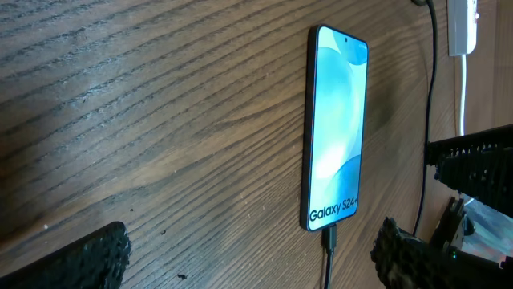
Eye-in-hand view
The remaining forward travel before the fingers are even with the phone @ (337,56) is 5.6 inches.
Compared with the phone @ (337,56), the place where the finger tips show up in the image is lower.
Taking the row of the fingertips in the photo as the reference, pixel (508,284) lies below it.
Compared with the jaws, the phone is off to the right.
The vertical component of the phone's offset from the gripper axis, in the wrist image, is 1.8 inches up.
